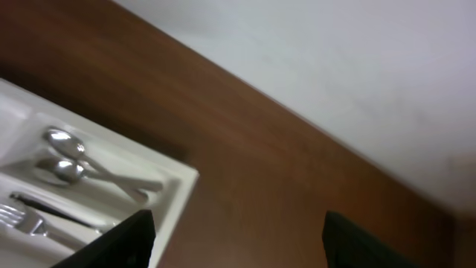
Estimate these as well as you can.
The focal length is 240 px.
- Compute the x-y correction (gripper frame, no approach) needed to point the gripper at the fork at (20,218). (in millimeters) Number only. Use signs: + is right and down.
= (-320, 190)
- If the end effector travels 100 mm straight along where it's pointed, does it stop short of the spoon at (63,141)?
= Yes.
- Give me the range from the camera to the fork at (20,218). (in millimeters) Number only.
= 354
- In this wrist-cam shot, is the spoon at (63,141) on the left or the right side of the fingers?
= left
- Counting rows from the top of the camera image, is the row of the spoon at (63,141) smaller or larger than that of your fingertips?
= Smaller.
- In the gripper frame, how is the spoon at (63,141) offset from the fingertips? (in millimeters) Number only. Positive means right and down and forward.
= (-278, 101, 270)
